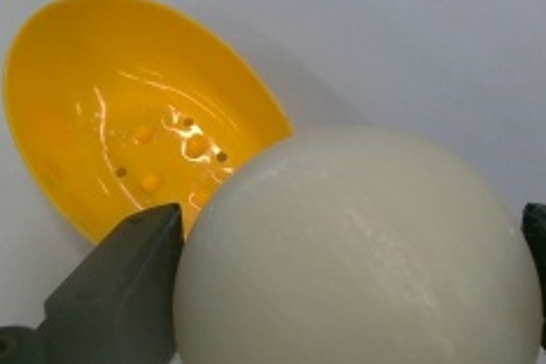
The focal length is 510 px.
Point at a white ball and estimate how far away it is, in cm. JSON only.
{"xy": [358, 297], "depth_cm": 7.7}
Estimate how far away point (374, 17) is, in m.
0.24
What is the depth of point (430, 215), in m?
0.08
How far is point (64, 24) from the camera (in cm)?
18.4
